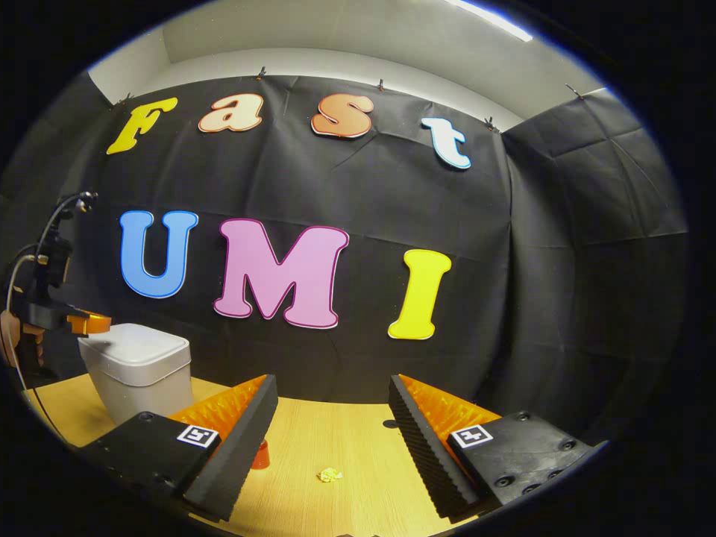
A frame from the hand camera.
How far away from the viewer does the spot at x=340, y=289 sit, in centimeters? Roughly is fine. 65cm
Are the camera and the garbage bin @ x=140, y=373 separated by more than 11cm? Yes
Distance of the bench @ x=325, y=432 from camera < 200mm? No
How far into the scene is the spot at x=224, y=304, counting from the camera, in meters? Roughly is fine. 0.58m
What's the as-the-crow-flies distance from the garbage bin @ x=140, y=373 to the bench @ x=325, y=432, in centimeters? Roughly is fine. 48cm
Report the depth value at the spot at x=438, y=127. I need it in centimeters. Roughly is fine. 74cm
